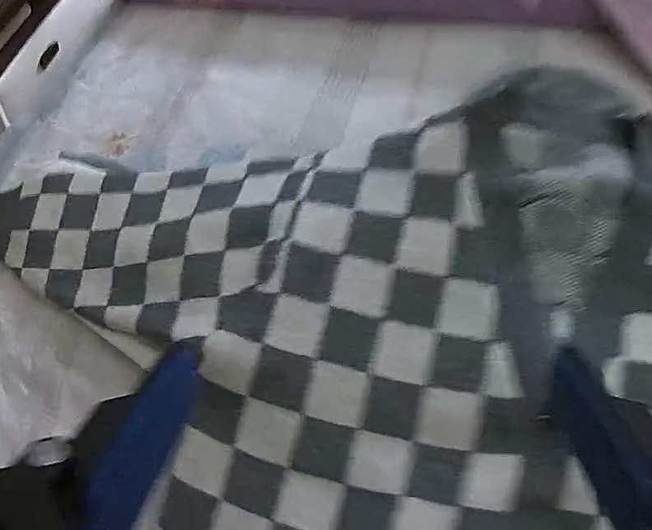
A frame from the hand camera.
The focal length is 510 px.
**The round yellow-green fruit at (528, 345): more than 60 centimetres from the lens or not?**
I don't see any round yellow-green fruit in this image.

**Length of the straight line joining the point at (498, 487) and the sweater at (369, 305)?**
18.2 centimetres

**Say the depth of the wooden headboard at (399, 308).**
There isn't a wooden headboard in this view.

